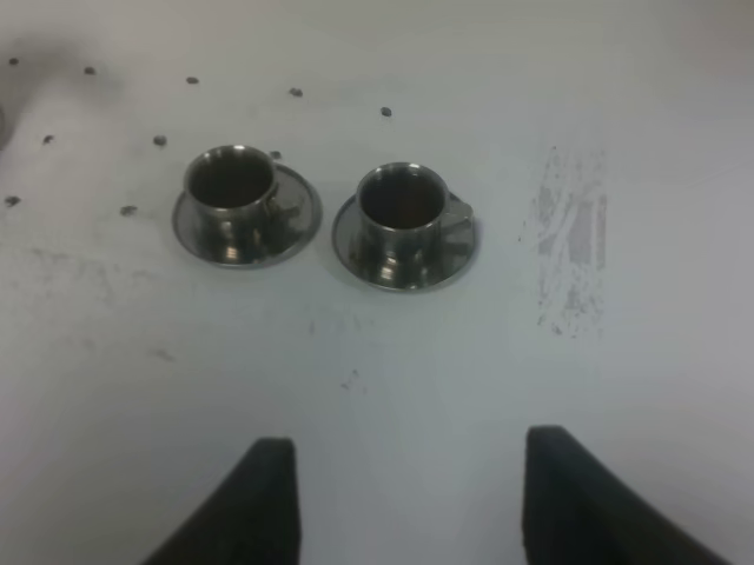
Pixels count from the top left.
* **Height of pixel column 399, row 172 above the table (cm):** 3.9
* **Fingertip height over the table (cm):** 23.8
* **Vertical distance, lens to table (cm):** 35.1
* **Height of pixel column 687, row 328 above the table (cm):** 0.0
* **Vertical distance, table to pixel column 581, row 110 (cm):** 0.0
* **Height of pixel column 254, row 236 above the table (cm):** 1.5
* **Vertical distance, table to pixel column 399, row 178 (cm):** 3.7
